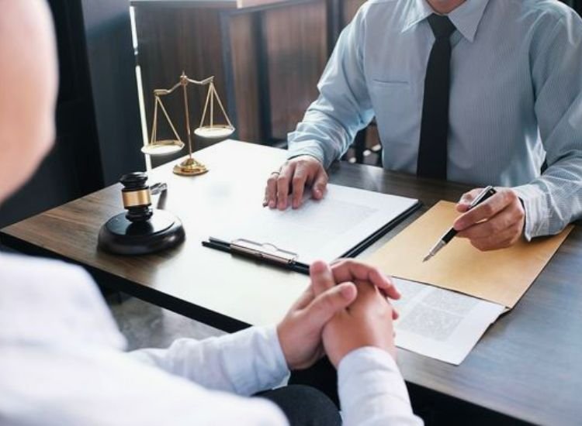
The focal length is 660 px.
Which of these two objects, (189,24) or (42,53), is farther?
(189,24)

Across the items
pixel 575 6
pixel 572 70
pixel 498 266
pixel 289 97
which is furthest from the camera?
pixel 289 97

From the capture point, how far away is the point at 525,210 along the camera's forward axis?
1184 millimetres

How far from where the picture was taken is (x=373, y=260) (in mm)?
1157

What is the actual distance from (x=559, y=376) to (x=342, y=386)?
275 mm

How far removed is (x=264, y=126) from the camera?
2.98 meters

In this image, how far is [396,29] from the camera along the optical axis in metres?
1.76

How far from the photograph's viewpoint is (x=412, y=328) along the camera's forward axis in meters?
0.96

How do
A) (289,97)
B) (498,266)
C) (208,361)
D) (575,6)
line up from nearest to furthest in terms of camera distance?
(208,361)
(498,266)
(575,6)
(289,97)

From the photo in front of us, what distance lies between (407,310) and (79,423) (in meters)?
0.60

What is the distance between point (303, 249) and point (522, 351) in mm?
439

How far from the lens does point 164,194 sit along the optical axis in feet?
5.02

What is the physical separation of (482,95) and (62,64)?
5.14 feet

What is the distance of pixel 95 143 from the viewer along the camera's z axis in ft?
8.38

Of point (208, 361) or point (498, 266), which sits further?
point (498, 266)

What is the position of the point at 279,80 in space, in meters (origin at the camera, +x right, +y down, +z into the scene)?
(-0.05, -0.60, 2.99)

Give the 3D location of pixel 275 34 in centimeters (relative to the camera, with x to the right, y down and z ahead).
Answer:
(-7, -78, 288)

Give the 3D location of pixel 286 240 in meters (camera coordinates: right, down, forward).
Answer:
(-0.01, 0.05, 1.24)

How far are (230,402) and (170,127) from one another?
7.90 feet

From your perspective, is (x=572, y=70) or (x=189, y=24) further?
(x=189, y=24)

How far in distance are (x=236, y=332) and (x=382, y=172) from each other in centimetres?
73

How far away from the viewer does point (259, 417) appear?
1.99 feet

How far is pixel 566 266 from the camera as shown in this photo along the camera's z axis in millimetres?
1115
